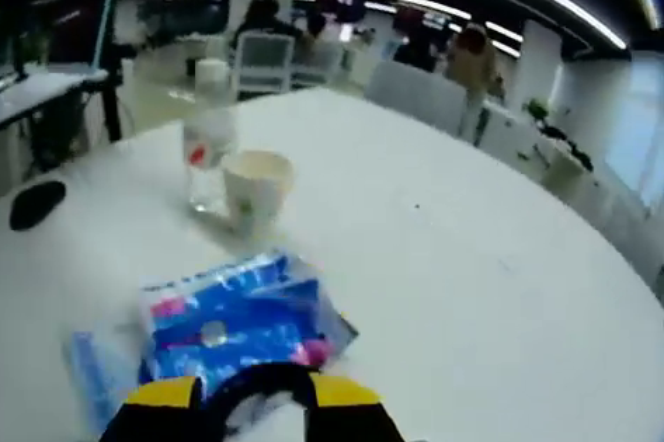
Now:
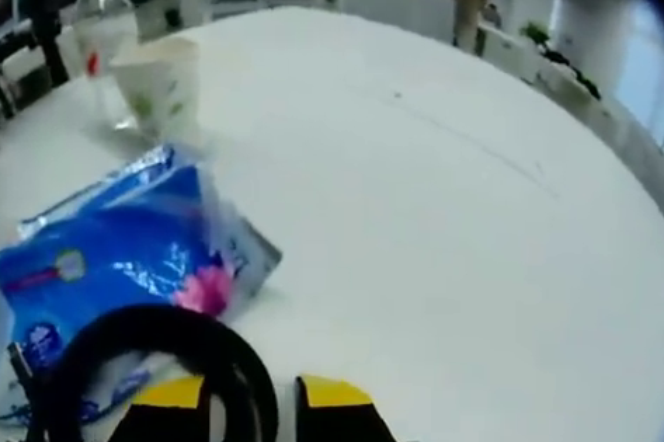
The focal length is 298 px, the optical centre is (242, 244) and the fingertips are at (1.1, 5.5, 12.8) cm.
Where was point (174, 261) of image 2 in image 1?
[290, 336]
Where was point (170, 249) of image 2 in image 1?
[289, 328]
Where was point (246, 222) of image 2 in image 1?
[338, 313]
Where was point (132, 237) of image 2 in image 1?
[263, 318]
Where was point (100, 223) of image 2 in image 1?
[240, 307]
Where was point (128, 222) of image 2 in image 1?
[261, 308]
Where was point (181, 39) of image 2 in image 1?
[279, 157]
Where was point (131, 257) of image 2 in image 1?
[261, 331]
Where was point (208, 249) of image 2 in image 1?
[314, 329]
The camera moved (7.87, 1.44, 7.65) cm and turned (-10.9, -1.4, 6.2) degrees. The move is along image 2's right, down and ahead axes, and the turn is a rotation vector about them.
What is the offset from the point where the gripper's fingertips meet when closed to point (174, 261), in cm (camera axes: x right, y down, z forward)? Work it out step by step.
In image 1: (290, 336)
Lens distortion: small
Without the rotation = (290, 336) rotated by (10.9, 1.4, -6.2) degrees = (302, 271)
Parallax in x = 302 - 174 = 128 px
Pixels from centre = 302 - 242 = 60 px
Depth = (focal length * move right - pixels from centre * move ahead) / parallax = (298 * 7.87 - 60 * 7.65) / 128 = (2345.26 - 459) / 128 = 1886.26 / 128 = 14.7 cm
Right of the camera = (x - centre x) * depth / focal length = (174 - 242) * 14.7 / 298 = -3.4 cm
Down from the camera = (y - centre y) * depth / focal length = (261 - 244) * 14.7 / 298 = 0.8 cm
From the fingertips = (right, down, depth) - fingertips = (-3.4, 0.8, 14.7) - (1.1, 5.5, 12.8) = (-4.5, -4.7, 1.9) cm
Between the fingers? no
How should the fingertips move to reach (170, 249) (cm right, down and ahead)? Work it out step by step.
In image 1: (289, 328)
Lens distortion: small
Without the rotation = (289, 328) rotated by (10.9, 1.4, -6.2) degrees = (300, 264)
Parallax in x = 300 - 170 = 130 px
Pixels from centre = 300 - 242 = 58 px
Depth = (focal length * move right - pixels from centre * move ahead) / parallax = (298 * 7.87 - 58 * 7.65) / 130 = (2345.26 - 443.7) / 130 = 1901.56 / 130 = 14.6 cm
Right of the camera = (x - centre x) * depth / focal length = (170 - 242) * 14.6 / 298 = -3.5 cm
Down from the camera = (y - centre y) * depth / focal length = (249 - 244) * 14.6 / 298 = 0.2 cm
From the fingertips = (right, down, depth) - fingertips = (-3.5, 0.2, 14.6) - (1.1, 5.5, 12.8) = (-4.6, -5.3, 1.8) cm
Between the fingers? no
